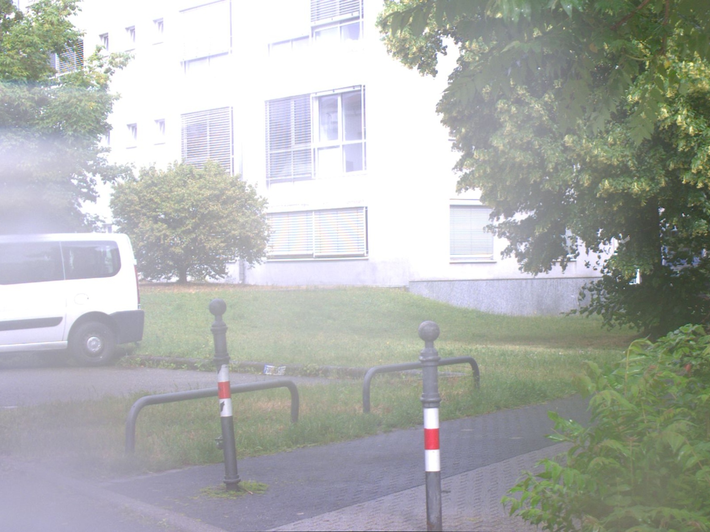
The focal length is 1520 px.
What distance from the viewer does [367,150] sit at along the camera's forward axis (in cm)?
4107

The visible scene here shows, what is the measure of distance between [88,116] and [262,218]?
9616 millimetres

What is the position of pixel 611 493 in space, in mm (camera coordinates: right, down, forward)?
(927, 817, 5502)

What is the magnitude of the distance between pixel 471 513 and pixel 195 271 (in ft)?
99.6

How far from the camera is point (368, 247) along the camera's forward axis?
38989mm

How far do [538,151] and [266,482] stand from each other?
41.4ft

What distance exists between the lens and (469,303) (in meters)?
38.0

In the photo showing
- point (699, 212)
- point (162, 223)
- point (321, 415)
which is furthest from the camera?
point (162, 223)

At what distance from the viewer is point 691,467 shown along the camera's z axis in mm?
5281

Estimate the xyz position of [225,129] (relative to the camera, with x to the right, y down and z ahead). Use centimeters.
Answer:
(-378, -398, 4447)

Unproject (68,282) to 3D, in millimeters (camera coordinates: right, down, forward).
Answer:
(-4087, 236, 21680)

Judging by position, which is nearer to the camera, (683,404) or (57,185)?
(683,404)

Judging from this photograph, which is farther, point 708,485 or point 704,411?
point 704,411

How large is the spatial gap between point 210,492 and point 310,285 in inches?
1135

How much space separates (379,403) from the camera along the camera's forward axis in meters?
12.5

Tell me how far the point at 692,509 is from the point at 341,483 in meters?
4.00

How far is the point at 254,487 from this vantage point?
880cm

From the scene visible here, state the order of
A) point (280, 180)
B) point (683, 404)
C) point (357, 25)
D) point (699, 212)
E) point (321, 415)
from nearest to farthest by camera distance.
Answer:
point (683, 404) < point (321, 415) < point (699, 212) < point (357, 25) < point (280, 180)

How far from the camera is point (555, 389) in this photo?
14638 millimetres

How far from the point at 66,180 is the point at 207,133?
54.1 ft

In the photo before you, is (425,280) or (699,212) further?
(425,280)

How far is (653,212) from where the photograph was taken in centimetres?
2081

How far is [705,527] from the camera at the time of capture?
5.32 metres
